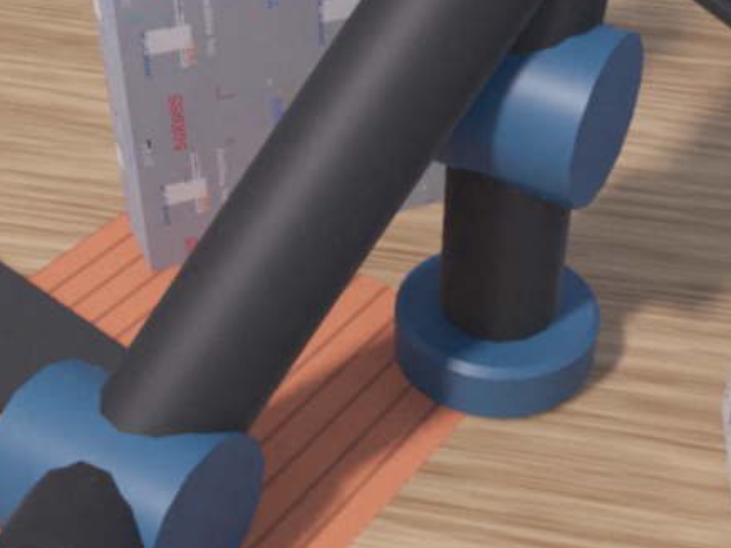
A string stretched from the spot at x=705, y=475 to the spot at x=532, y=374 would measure 10 cm.
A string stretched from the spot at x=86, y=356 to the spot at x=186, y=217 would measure 10 cm.
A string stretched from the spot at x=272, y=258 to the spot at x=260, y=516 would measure 15 cm.
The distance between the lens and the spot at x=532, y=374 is 62 cm.
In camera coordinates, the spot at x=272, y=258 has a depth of 51 cm.
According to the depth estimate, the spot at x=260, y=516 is 60 cm from the camera.
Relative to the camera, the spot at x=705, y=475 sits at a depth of 62 cm.
